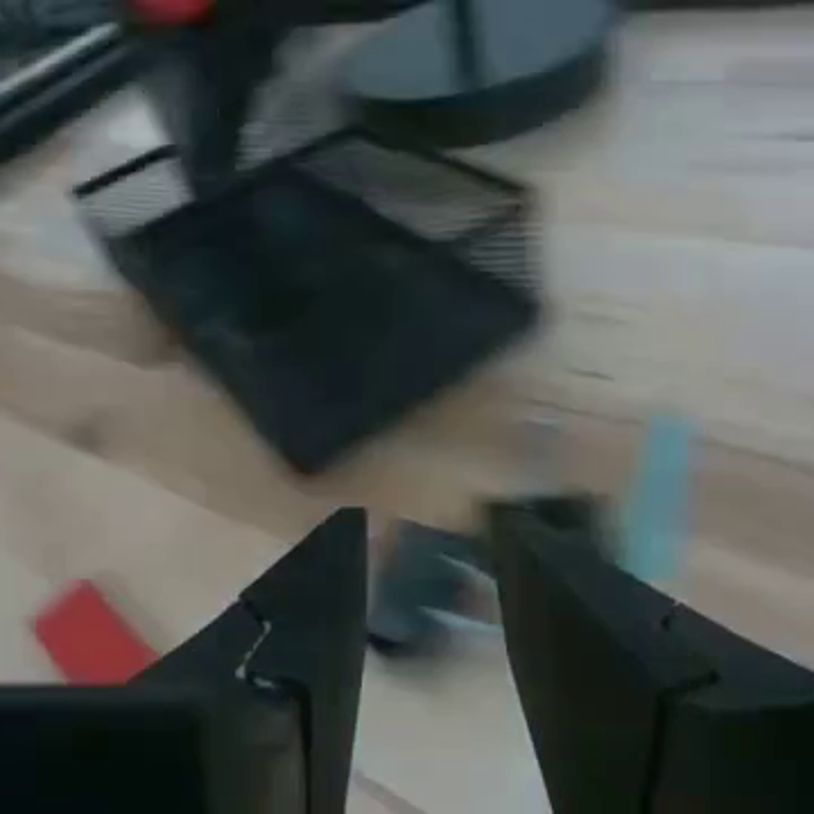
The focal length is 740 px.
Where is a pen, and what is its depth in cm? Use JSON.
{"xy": [661, 489], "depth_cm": 19.7}
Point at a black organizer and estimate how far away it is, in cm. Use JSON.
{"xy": [342, 295], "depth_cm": 29.1}
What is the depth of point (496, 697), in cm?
16.8
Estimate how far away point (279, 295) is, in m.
0.30
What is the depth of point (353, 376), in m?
0.25
